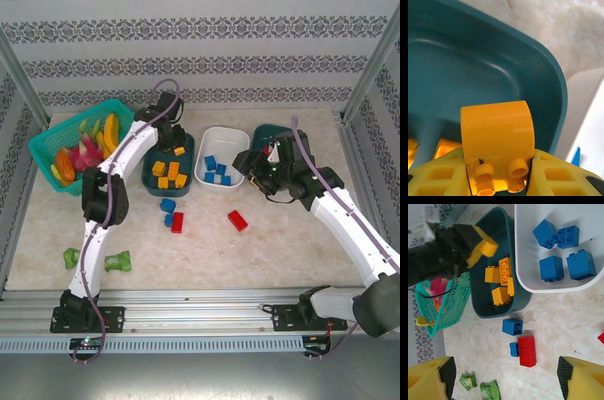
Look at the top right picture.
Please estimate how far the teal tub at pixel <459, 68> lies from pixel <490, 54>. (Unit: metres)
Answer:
~0.034 metres
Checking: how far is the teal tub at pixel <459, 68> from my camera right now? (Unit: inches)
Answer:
~6.3 inches
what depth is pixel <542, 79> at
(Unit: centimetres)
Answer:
~14.6 centimetres
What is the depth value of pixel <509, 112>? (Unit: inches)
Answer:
~2.9 inches
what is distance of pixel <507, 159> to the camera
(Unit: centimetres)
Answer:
~7.2 centimetres
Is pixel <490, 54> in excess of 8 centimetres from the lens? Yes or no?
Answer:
yes
